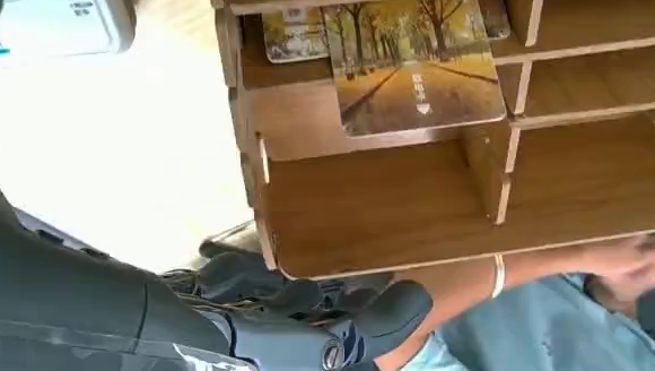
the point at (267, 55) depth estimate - 17.1 cm
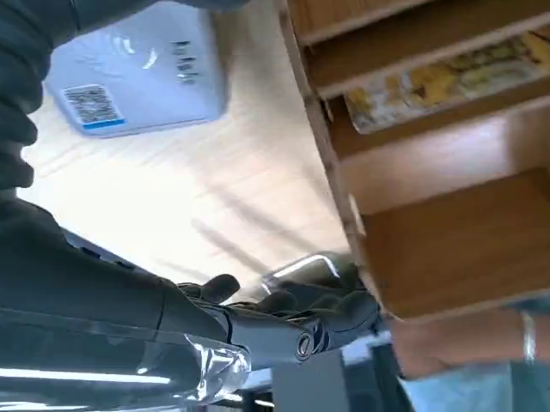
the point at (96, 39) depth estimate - 15.6 cm
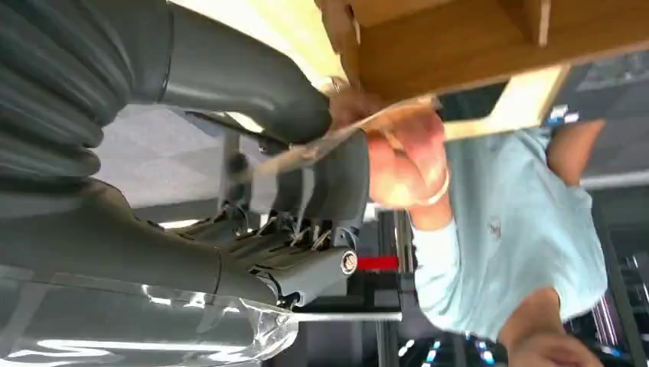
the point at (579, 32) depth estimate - 16.4 cm
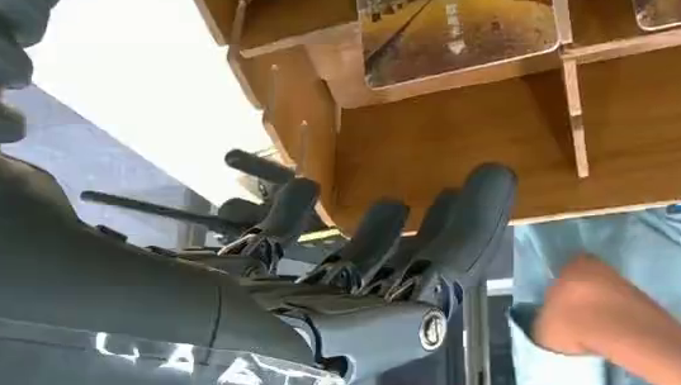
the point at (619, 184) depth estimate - 17.9 cm
